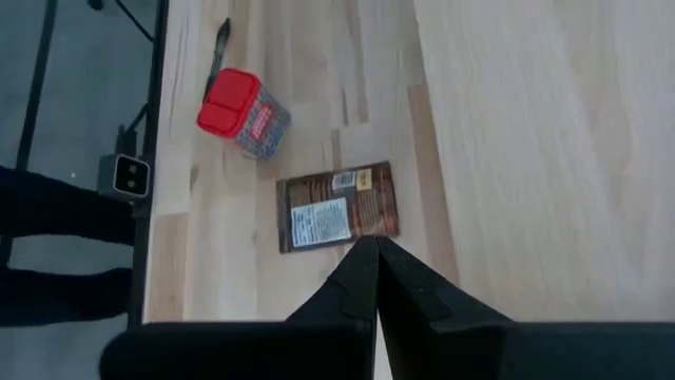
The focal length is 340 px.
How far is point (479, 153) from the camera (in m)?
0.186
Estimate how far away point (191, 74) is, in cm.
44.7
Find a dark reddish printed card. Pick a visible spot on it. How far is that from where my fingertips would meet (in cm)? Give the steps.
Where the fingertips would meet: at (376, 249), depth: about 10.9 cm
Dark reddish printed card: at (335, 205), depth: about 34.2 cm
Ahead = object depth - fingertip depth = 34.2 - 10.9 = 23.3 cm
Right of the fingertips: about -1.8 cm
Down from the fingertips: about -0.5 cm
Distance = sqrt(ahead^2 + right^2 + down^2) = sqrt(23.3^2 + (-1.8)^2 + (-0.5)^2) = 23.4 cm
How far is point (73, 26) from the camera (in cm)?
170.8
